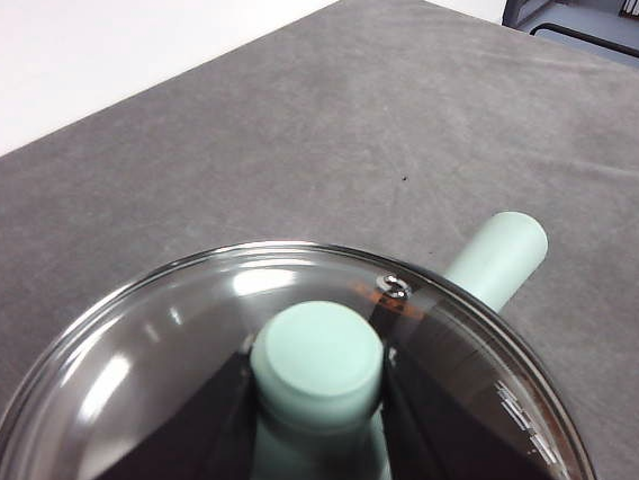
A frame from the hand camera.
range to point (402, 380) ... 10 cm.
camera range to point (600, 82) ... 59 cm.
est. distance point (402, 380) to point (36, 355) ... 29 cm.
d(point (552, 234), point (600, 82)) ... 29 cm.
